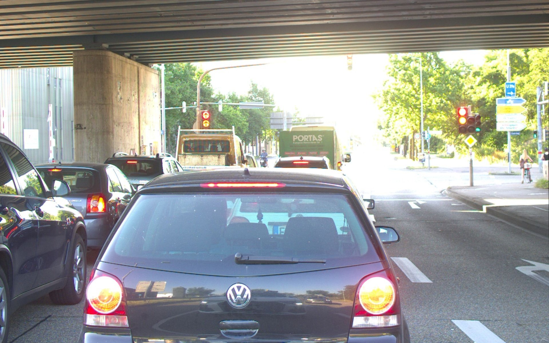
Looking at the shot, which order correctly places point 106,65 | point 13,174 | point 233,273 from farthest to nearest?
point 106,65
point 13,174
point 233,273

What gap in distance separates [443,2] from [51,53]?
15327mm

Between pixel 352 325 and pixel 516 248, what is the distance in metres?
13.2

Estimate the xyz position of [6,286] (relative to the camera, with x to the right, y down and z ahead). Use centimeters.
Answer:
(-199, 88, 730)

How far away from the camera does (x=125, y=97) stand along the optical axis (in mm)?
31326

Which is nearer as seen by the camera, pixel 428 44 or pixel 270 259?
pixel 270 259

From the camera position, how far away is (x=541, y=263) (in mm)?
14434

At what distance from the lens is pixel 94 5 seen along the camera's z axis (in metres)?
22.6

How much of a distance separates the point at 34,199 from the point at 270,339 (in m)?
4.65

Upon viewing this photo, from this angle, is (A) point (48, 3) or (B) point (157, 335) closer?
(B) point (157, 335)

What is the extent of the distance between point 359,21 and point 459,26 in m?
3.49

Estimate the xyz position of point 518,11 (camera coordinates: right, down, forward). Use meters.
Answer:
(6.34, -4.02, 25.28)

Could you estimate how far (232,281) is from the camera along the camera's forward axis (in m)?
4.39

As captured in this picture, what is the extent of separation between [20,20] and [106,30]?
10.3 ft

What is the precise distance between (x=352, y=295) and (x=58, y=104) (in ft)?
238

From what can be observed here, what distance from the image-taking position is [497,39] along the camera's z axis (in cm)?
3199

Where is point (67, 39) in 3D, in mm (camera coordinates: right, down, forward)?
(-6575, -4085, 31401)

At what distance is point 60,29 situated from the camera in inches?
1074

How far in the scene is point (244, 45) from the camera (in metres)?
33.0

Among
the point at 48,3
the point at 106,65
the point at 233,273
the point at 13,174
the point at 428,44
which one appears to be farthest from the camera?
the point at 428,44

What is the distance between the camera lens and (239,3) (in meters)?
22.9

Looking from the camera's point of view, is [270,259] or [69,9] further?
[69,9]

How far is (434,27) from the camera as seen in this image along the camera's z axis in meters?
28.6
